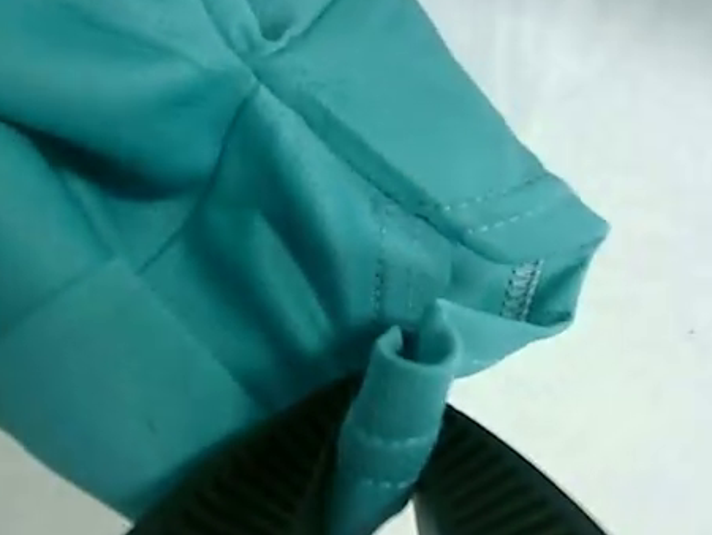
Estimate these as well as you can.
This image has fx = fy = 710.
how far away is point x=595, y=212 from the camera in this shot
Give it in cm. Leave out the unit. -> 15.4
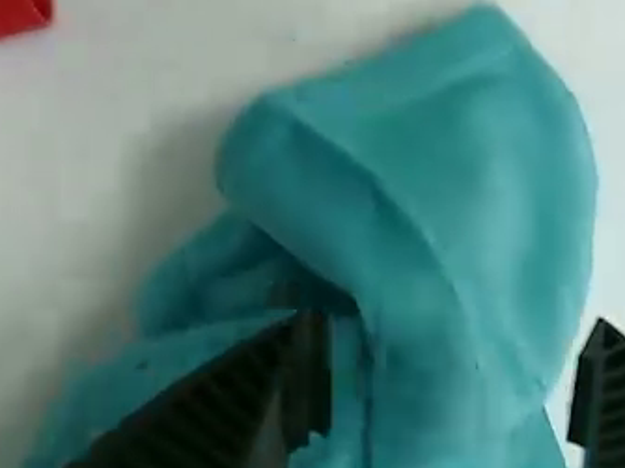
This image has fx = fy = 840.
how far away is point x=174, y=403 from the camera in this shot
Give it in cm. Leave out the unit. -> 11.0
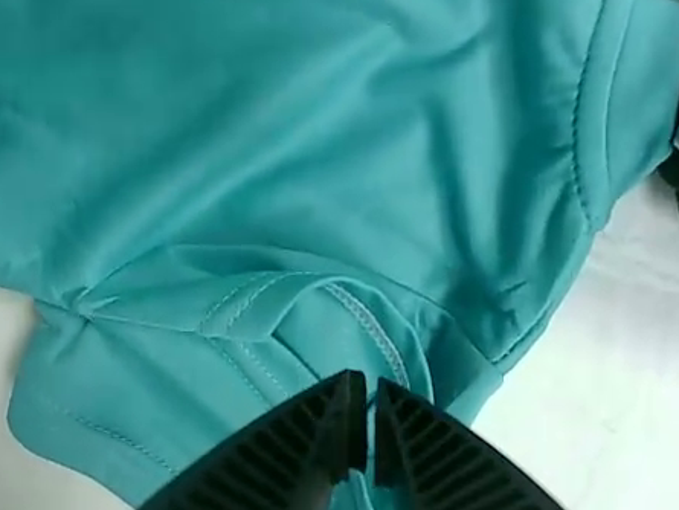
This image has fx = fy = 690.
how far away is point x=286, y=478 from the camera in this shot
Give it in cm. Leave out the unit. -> 10.1
